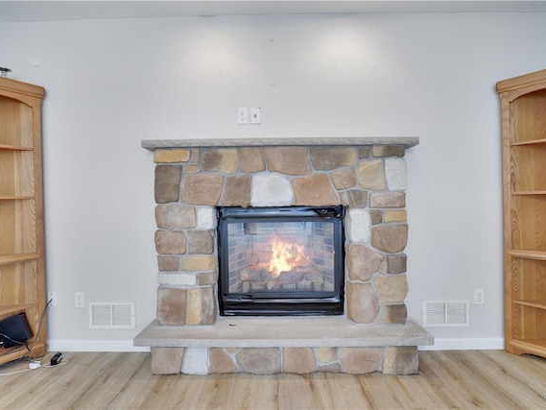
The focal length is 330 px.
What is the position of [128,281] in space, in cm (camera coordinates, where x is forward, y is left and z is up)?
(235, 102, -54)

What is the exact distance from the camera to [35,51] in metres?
2.35

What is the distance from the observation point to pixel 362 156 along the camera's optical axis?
204cm

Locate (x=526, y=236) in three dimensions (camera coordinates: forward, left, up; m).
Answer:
(2.25, -1.72, -0.21)

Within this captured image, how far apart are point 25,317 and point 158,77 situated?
1.88m

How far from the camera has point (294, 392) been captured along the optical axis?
1.81 meters

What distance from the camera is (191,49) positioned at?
2.31 meters

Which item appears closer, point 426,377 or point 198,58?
point 426,377

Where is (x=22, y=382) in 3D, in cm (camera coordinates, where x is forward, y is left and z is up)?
(196, 147, -104)

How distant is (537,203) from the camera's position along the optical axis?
88.6 inches

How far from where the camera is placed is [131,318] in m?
2.35

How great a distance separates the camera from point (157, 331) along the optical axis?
2032 mm

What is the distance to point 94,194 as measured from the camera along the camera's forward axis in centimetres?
235

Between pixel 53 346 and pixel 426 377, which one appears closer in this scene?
pixel 426 377

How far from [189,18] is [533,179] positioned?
8.49 ft

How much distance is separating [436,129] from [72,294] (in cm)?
280

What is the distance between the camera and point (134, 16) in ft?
7.53

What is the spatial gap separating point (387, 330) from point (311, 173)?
3.47ft

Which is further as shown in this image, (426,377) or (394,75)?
(394,75)

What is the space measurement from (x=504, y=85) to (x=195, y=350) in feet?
8.56

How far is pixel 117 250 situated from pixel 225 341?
1035 millimetres
